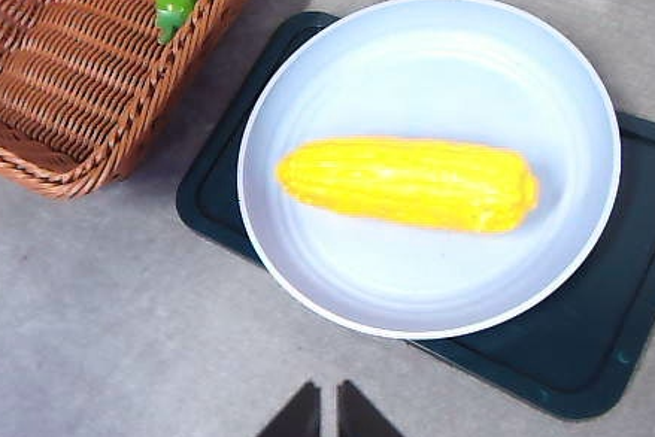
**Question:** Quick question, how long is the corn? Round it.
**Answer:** 0.13 m.

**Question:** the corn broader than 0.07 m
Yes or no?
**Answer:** No.

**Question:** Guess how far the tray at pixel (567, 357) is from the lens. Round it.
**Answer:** 0.33 m.

